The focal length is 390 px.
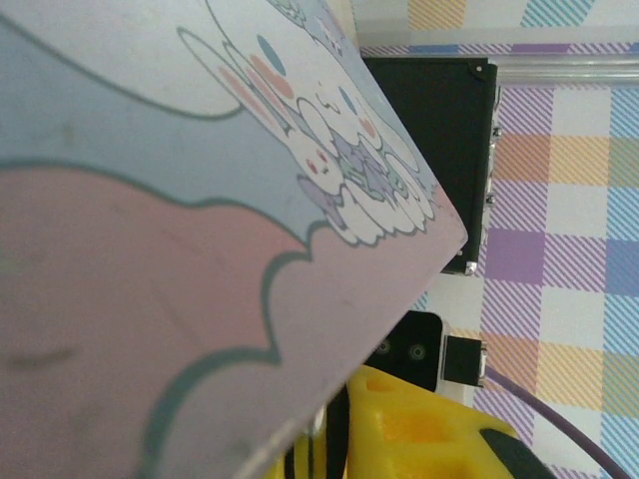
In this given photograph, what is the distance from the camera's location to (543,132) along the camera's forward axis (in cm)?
67.9

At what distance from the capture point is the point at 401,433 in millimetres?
72

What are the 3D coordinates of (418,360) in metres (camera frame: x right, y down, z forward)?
(0.052, 0.059, 0.194)

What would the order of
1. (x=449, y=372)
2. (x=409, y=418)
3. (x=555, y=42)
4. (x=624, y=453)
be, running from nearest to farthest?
(x=409, y=418)
(x=449, y=372)
(x=624, y=453)
(x=555, y=42)

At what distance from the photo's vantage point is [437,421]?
0.226ft

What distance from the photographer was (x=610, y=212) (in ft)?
2.060

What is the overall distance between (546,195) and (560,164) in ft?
0.199

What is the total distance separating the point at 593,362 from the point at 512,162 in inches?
13.56

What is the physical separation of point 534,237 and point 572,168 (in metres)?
0.137

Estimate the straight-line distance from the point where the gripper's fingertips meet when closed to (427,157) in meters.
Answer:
0.484

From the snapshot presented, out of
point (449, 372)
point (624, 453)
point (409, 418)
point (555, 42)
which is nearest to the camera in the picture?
point (409, 418)

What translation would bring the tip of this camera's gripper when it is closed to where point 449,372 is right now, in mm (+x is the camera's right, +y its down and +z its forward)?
(66, 30, 100)

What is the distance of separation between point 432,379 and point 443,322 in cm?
2.8

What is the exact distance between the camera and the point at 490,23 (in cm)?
63.2

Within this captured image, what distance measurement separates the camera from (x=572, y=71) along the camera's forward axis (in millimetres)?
666

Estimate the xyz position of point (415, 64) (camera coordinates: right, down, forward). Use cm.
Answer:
(14.5, -25.1, 55.3)

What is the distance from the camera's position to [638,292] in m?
0.595

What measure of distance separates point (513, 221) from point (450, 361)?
547mm

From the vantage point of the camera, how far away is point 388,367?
0.648 ft

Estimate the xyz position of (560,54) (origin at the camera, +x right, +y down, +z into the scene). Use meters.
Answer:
(0.424, -0.321, 0.666)

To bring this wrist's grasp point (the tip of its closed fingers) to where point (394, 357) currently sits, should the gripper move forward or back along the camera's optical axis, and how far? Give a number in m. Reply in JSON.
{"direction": "forward", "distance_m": 0.105}

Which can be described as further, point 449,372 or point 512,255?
point 512,255

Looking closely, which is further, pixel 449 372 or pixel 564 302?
pixel 564 302

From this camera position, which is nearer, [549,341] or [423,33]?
[549,341]

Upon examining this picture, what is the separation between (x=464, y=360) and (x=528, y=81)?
0.685 m

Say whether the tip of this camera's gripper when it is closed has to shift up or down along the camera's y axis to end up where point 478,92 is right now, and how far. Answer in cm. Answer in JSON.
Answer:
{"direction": "up", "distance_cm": 23.5}

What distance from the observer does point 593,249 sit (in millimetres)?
622
